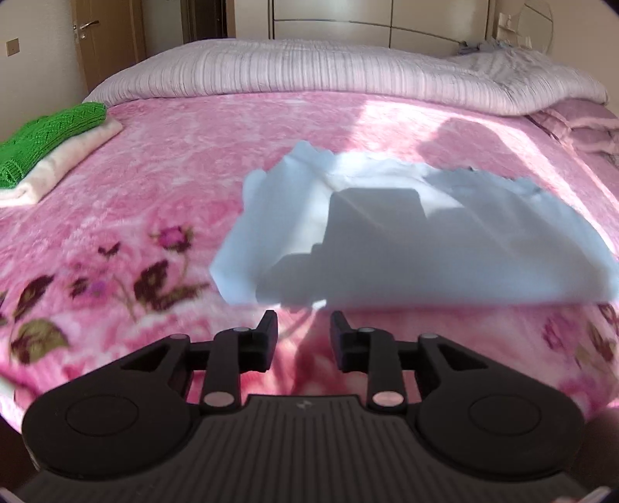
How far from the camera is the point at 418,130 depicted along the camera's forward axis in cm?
53.1

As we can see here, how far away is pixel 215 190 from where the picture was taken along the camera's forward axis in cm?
33.0

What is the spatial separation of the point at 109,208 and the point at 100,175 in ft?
0.428

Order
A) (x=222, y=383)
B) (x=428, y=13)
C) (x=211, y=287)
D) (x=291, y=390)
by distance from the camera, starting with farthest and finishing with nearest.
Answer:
(x=428, y=13), (x=211, y=287), (x=291, y=390), (x=222, y=383)

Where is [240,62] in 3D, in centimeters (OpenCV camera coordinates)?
(-17.9, -51.4, 66.9)

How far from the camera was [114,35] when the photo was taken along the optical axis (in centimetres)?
121.5

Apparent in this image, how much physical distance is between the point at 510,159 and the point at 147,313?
0.664m

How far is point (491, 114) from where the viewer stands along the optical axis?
697 mm

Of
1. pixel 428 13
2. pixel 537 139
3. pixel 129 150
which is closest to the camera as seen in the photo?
pixel 129 150

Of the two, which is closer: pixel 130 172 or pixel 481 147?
pixel 130 172

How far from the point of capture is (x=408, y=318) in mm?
203

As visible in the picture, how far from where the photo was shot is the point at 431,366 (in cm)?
7.3

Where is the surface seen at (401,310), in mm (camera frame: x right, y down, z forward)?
(75, 49, 208)

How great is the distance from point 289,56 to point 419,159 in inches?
20.21

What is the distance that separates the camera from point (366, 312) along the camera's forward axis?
0.205m

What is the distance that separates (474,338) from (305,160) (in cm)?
29.1

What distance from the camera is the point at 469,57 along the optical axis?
95.8 cm

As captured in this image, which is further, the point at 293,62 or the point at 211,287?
the point at 293,62

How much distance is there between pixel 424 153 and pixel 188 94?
0.657 meters

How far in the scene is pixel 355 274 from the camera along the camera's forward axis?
0.690ft

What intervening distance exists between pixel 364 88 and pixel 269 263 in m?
0.676

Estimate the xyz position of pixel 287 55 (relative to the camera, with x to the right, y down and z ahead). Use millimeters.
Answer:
(-46, -535, 679)

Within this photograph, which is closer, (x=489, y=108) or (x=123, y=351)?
(x=123, y=351)
